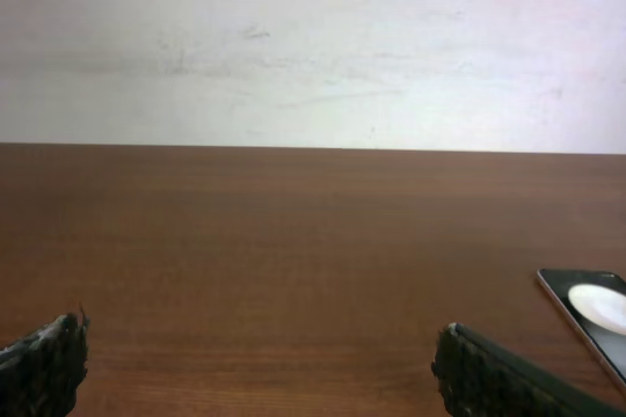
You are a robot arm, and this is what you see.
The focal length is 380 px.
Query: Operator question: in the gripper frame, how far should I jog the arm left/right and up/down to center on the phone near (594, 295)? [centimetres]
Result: Right 28 cm, down 14 cm
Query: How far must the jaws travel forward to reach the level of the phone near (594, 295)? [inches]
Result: 7 in
